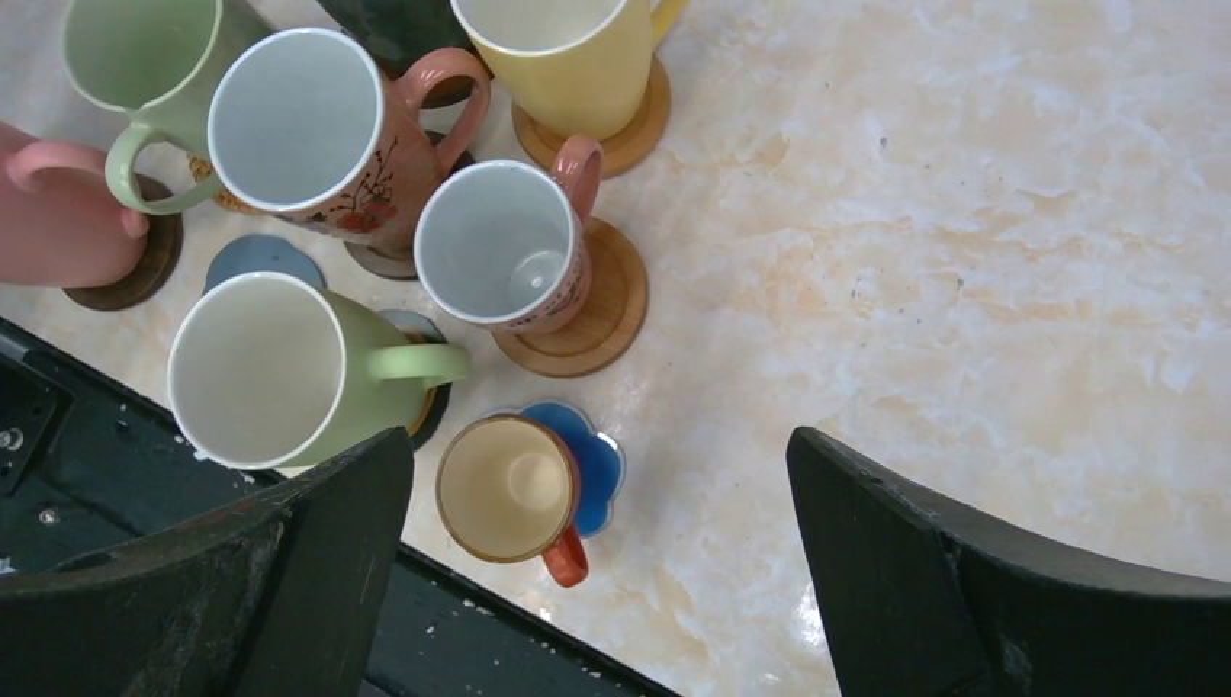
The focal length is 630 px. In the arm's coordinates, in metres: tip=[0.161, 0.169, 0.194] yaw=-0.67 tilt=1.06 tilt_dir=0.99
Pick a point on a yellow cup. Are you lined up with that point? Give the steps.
Yellow cup: at (566, 51)
Spot straight below the gripper: (660, 455)
Error right in the image ≈ -0.026 m
Error up in the image ≈ 0.153 m
Image right, in the arm's axes = (cos(yaw), sin(yaw)) = (cos(-0.67), sin(-0.67)) = (0.784, -0.621)
Image up, in the arm's axes = (-sin(yaw), cos(yaw)) = (0.621, 0.784)
Move = error right · image right + error up · image up = -0.026 · (0.784, -0.621) + 0.153 · (0.621, 0.784) = (0.075, 0.136) m
New position = tip + move = (0.161, 0.169) + (0.075, 0.136) = (0.236, 0.305) m
Distance to move = √(0.075² + 0.136²) = 0.155 m
Lined up (within 0.02 m)? 0.155 ≥ 0.02, so no
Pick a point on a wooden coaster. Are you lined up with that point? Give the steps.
Wooden coaster: at (571, 352)
Spot straight below the gripper: (660, 455)
Error right in the image ≈ -0.046 m
Error up in the image ≈ 0.054 m
Image right, in the arm's axes = (cos(yaw), sin(yaw)) = (cos(-0.67), sin(-0.67)) = (0.784, -0.621)
Image up, in the arm's axes = (-sin(yaw), cos(yaw)) = (0.621, 0.784)
Move = error right · image right + error up · image up = -0.046 · (0.784, -0.621) + 0.054 · (0.621, 0.784) = (-0.003, 0.071) m
New position = tip + move = (0.161, 0.169) + (-0.003, 0.071) = (0.158, 0.240) m
Distance to move = √((-0.003)² + 0.071²) = 0.071 m
Lined up (within 0.02 m)? 0.071 ≥ 0.02, so no
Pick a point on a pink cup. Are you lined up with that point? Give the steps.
Pink cup: at (70, 233)
Spot straight below the gripper: (660, 455)
Error right in the image ≈ -0.308 m
Error up in the image ≈ 0.116 m
Image right, in the arm's axes = (cos(yaw), sin(yaw)) = (cos(-0.67), sin(-0.67)) = (0.784, -0.621)
Image up, in the arm's axes = (-sin(yaw), cos(yaw)) = (0.621, 0.784)
Move = error right · image right + error up · image up = -0.308 · (0.784, -0.621) + 0.116 · (0.621, 0.784) = (-0.169, 0.282) m
New position = tip + move = (0.161, 0.169) + (-0.169, 0.282) = (-0.008, 0.451) m
Distance to move = √((-0.169)² + 0.282²) = 0.329 m
Lined up (within 0.02 m)? 0.329 ≥ 0.02, so no
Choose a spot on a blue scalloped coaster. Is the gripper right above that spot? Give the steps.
Blue scalloped coaster: at (595, 450)
Spot straight below the gripper: (660, 455)
Error right in the image ≈ -0.034 m
Error up in the image ≈ 0.003 m
Image right, in the arm's axes = (cos(yaw), sin(yaw)) = (cos(-0.67), sin(-0.67)) = (0.784, -0.621)
Image up, in the arm's axes = (-sin(yaw), cos(yaw)) = (0.621, 0.784)
Move = error right · image right + error up · image up = -0.034 · (0.784, -0.621) + 0.003 · (0.621, 0.784) = (-0.025, 0.023) m
New position = tip + move = (0.161, 0.169) + (-0.025, 0.023) = (0.136, 0.192) m
Distance to move = √((-0.025)² + 0.023²) = 0.034 m
Lined up (within 0.02 m)? 0.034 ≥ 0.02, so no
